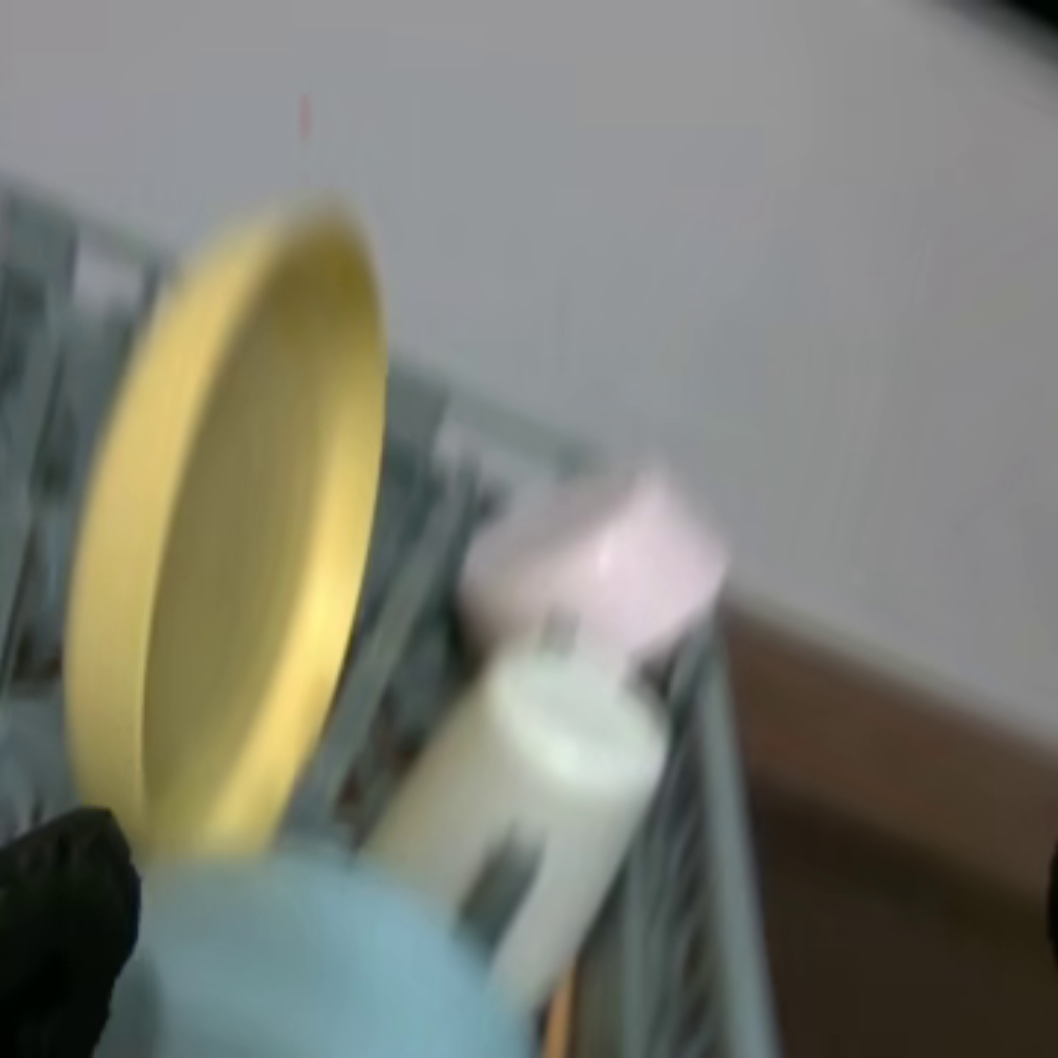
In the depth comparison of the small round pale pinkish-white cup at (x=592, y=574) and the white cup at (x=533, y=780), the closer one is the white cup.
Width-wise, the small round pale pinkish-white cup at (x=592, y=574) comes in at 11 centimetres.
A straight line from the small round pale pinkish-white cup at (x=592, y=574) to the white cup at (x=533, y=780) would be 12 centimetres long.
